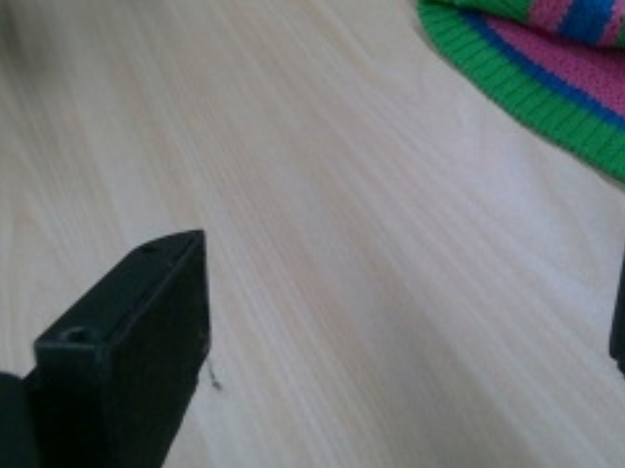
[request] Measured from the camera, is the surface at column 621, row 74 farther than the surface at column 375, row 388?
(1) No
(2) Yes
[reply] 2
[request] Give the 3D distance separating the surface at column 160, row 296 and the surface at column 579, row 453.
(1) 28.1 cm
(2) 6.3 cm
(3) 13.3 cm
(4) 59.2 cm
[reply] 3
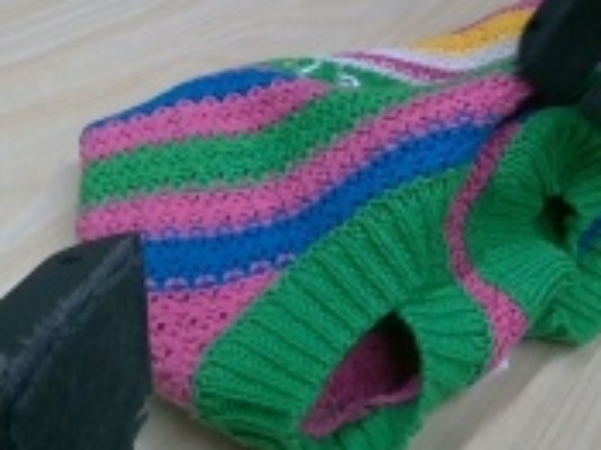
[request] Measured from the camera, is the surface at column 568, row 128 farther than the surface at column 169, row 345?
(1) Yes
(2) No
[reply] 1
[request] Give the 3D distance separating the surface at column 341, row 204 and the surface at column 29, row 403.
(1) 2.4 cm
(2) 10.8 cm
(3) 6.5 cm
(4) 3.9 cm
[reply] 2
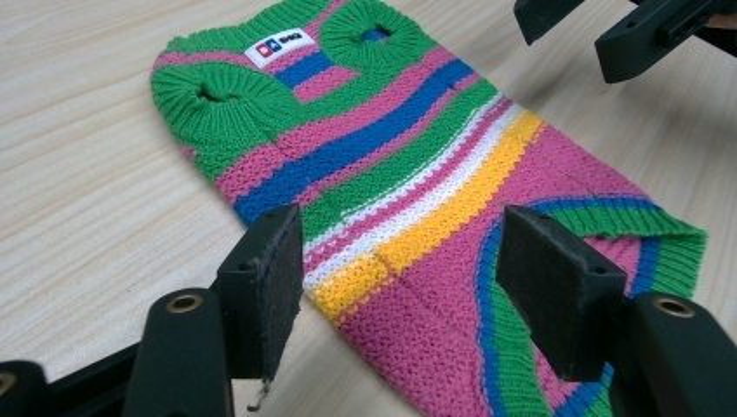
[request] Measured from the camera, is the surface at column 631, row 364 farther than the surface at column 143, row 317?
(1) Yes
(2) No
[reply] 2
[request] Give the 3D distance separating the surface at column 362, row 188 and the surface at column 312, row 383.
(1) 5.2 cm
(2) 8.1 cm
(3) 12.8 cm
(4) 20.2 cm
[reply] 2
